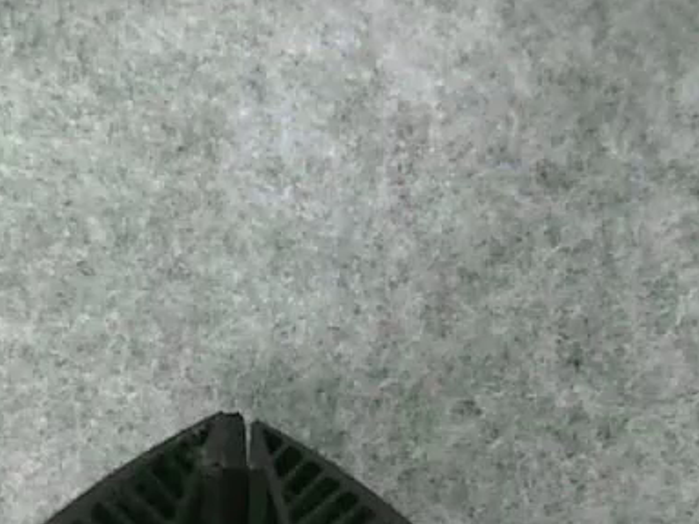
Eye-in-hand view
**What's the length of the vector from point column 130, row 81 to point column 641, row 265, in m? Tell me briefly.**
The distance separating point column 130, row 81 and point column 641, row 265 is roughly 0.095 metres.

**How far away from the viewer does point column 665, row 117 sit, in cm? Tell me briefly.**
Looking through the camera, point column 665, row 117 is about 15.2 centimetres away.

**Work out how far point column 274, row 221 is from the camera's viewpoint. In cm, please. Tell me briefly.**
Seen from the camera, point column 274, row 221 lies at a depth of 14.2 centimetres.

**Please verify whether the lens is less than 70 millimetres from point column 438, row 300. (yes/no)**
No

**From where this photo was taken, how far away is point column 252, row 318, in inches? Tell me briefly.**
The z-distance from the camera to point column 252, row 318 is 5.5 inches.

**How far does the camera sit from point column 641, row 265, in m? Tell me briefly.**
The distance from the camera to point column 641, row 265 is 0.148 metres.

